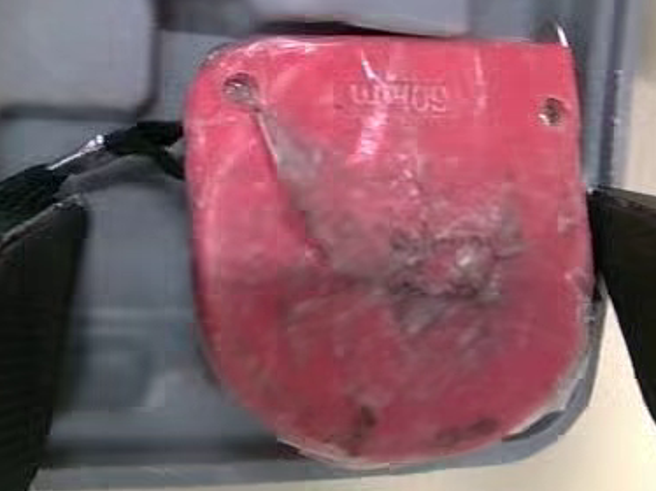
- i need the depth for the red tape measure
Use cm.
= 8.6
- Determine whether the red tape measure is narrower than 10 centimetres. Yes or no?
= yes
